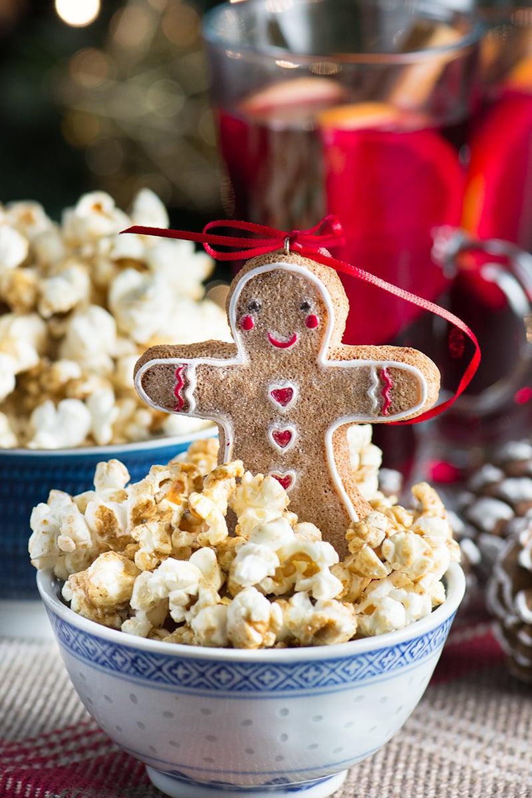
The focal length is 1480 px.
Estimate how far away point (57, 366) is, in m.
0.532
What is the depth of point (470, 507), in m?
0.559
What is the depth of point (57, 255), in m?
0.564
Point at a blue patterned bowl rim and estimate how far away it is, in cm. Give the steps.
Pixel: (263, 655)
Edges: (49, 610), (451, 620)
Size in the image = sqrt((451 - 49)^2 + (620 - 610)^2) = 402 px
Physical size: about 10.9 cm
Distance = focal length * physical size / size in the image = 1480 * 10.9 / 402 = 40.1 cm
